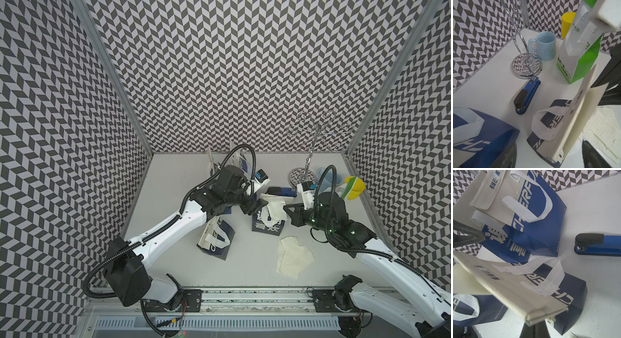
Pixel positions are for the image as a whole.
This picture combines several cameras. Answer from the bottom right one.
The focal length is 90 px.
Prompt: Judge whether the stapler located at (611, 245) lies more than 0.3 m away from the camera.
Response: nope

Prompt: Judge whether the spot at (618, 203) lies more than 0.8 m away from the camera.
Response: nope

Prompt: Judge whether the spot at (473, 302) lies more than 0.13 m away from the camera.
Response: yep

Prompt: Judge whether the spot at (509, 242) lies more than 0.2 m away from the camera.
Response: yep

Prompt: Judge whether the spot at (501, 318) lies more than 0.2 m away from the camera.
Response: yep

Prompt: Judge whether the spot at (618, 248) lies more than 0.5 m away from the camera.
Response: nope

